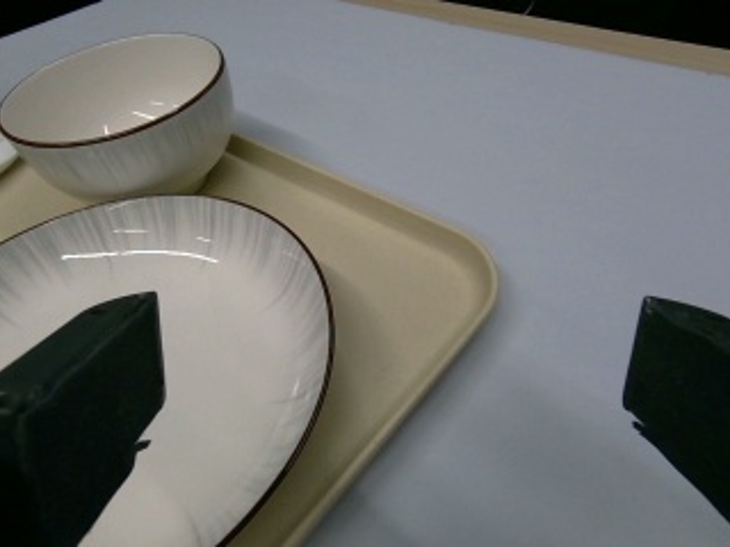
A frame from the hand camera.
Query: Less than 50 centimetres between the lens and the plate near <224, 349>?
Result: Yes
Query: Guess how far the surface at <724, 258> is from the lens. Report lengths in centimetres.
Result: About 22.5 centimetres
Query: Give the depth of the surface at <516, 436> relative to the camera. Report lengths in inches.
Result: About 6.9 inches
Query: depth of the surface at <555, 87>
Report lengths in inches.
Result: About 13.2 inches
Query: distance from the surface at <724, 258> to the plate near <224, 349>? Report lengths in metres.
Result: About 0.223 metres
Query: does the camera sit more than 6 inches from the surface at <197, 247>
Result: Yes
